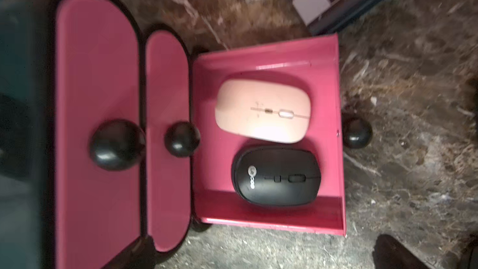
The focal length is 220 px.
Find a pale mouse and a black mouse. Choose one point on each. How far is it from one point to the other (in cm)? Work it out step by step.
Pale mouse: at (264, 110), depth ≈ 23.2 cm
Black mouse: at (275, 174), depth ≈ 22.5 cm
Offset across the image ≈ 6.2 cm
Depth offset = 23.2 - 22.5 = 0.7 cm
Distance = √(offset across the image² + depth offset²) = √(6.2² + 0.7²) = 6.2 cm
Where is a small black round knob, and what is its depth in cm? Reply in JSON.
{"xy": [118, 140], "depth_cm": 13.1}
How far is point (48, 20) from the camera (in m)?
0.118
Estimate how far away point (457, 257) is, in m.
0.200
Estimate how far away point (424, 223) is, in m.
0.209
